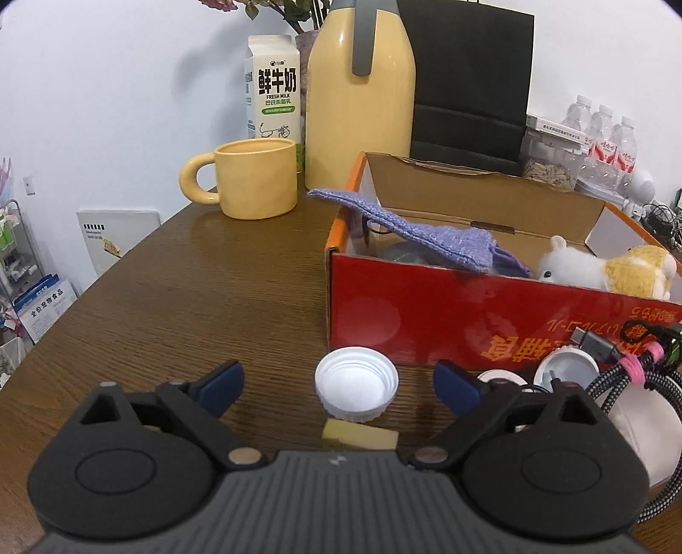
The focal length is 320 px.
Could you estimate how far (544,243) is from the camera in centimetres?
32.8

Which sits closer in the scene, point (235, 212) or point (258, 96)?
point (235, 212)

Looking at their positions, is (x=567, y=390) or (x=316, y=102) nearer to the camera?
(x=567, y=390)

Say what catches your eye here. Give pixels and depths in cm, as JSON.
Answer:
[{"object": "loose cap", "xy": [356, 391], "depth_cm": 14.6}, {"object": "purple cloth", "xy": [431, 239], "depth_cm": 13.6}]

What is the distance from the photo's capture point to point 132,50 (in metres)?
0.502

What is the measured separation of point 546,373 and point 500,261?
0.100 meters

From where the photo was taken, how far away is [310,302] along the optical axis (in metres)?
0.226

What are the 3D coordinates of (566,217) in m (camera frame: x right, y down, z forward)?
(0.287, -0.084, 0.320)

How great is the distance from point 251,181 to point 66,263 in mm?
1266

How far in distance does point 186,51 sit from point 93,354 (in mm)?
684

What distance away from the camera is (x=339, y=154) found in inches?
14.00

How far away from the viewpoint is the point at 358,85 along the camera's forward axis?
0.995 feet

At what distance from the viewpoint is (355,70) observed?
11.16 inches

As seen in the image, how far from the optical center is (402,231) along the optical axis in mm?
143

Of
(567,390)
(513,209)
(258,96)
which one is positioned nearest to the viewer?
(567,390)

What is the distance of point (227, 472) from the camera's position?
0.181 feet

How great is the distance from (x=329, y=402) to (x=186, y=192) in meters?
0.317

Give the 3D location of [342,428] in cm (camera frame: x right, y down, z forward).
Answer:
(0.2, 6.0, 12.3)
